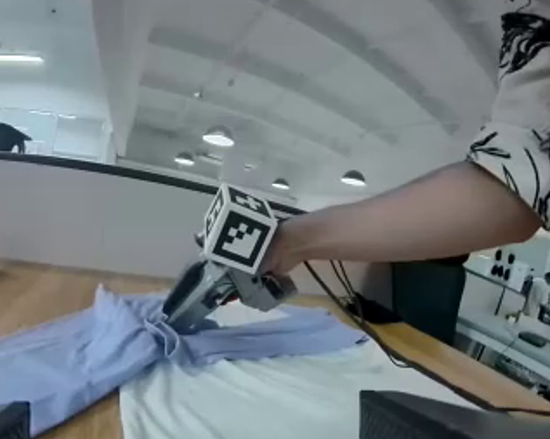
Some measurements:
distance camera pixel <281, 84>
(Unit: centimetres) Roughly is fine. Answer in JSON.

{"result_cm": 470}

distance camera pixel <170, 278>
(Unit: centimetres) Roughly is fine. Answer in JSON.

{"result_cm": 61}

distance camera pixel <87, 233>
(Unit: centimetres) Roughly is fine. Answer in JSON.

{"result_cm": 50}

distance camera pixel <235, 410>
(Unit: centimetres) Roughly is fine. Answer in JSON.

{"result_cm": 21}

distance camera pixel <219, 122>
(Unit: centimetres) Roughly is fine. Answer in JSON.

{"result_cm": 591}

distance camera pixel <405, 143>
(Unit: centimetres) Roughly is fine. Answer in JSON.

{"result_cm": 612}

